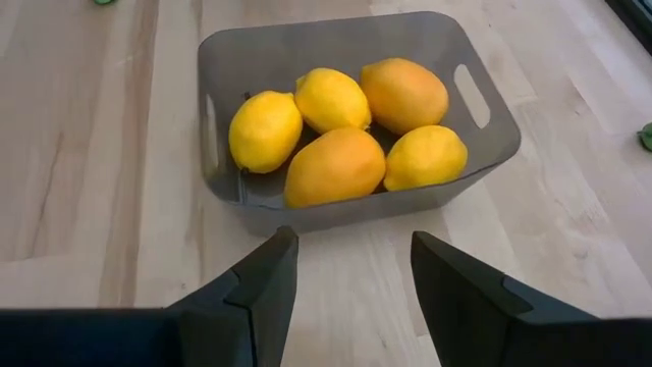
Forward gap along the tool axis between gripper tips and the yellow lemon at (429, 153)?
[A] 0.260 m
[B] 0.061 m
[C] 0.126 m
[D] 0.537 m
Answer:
C
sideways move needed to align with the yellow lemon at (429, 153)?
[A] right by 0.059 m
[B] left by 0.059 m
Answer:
A
